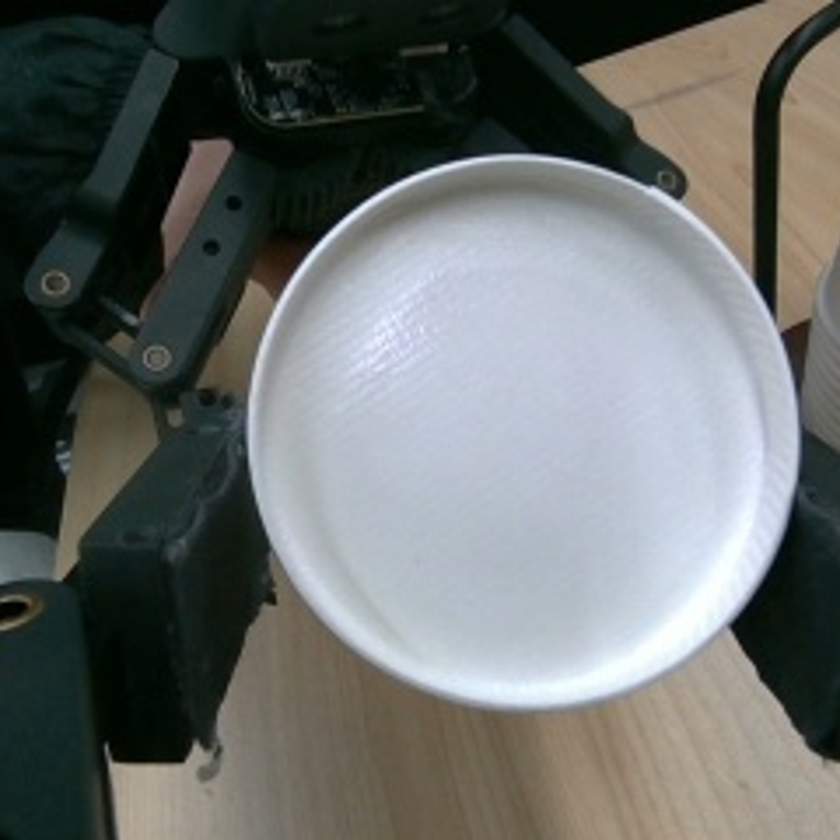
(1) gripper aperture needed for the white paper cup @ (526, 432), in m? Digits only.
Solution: 0.054
